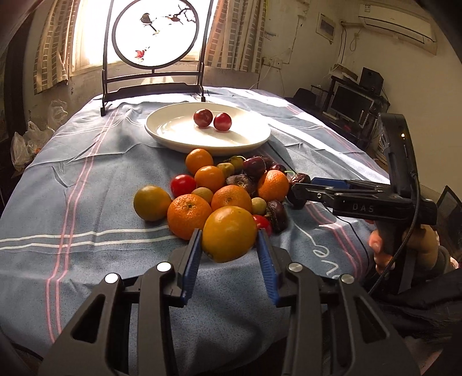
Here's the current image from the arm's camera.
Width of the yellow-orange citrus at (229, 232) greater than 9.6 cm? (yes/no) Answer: no
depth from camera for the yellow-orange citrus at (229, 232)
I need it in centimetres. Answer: 10.8 cm
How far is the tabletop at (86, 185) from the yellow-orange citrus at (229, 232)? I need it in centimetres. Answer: 22.8 cm
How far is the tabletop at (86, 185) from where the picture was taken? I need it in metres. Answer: 0.197 m
